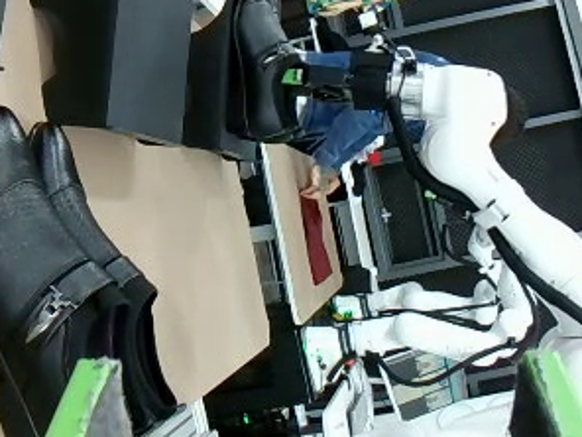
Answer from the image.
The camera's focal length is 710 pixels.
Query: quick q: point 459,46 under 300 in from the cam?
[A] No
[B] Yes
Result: B
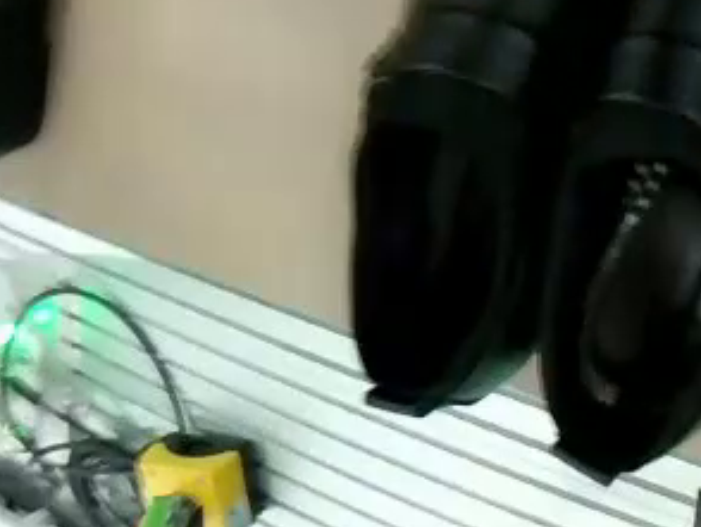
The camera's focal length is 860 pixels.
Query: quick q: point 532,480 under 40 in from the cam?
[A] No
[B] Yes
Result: B
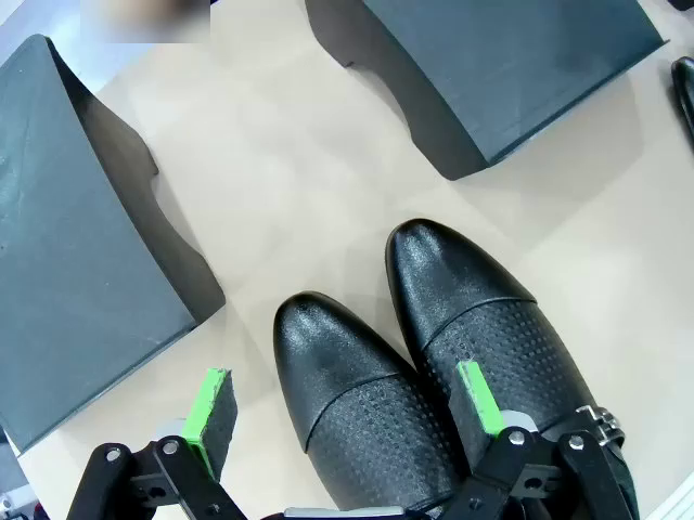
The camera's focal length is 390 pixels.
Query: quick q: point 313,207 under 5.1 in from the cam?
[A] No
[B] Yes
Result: A
